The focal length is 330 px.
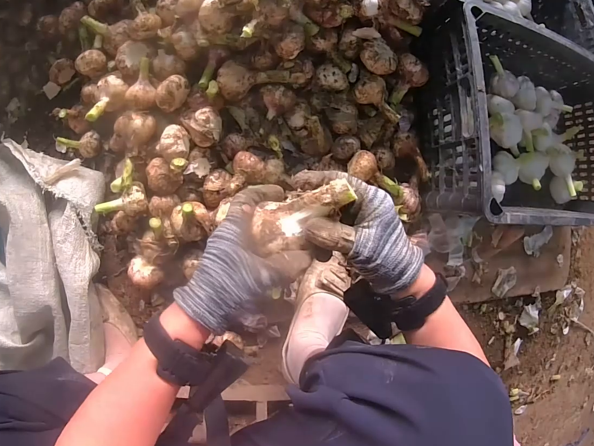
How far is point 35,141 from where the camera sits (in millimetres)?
458

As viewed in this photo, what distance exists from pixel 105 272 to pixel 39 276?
5.38 inches

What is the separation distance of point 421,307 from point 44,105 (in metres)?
0.659

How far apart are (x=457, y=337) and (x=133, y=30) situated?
55.3 centimetres

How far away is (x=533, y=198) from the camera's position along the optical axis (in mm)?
556

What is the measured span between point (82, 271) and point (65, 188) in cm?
13.0

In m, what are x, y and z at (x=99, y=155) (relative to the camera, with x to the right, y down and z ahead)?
(-0.318, -0.115, 0.465)

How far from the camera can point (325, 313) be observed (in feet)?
1.577

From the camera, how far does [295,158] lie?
51.8 cm

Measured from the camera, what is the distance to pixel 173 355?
23.1 centimetres

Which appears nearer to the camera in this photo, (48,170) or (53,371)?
(53,371)

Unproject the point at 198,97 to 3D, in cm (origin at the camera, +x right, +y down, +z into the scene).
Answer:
(-13.7, -18.0, 43.6)

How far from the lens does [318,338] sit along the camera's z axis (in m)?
0.456

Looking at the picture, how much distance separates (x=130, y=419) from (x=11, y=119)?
58.5 centimetres

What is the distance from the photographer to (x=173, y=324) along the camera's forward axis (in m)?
0.240

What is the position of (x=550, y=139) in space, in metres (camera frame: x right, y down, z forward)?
(0.501, -0.170, 0.501)

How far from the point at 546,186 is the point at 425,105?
33.1cm

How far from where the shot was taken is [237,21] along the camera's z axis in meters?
0.384

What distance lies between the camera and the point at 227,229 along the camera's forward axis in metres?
0.266
